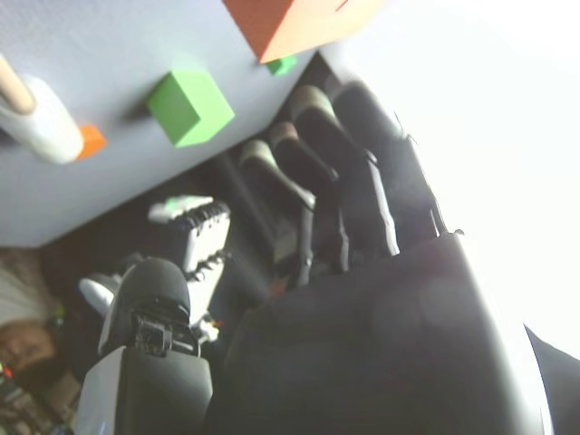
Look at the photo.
Q: the point at (233, 195) vs the point at (177, 109), which is further away
[A] the point at (233, 195) [B] the point at (177, 109)
A: A
Q: Give the 3D distance separating the point at (233, 195) and the point at (177, 106).
[A] 455 millimeters [B] 60 millimeters [C] 117 millimeters [D] 231 millimeters
A: A
Q: From where this photo was taken, how far away is the point at (177, 106)?
[A] 358 millimeters [B] 97 millimeters [C] 187 millimeters
A: A
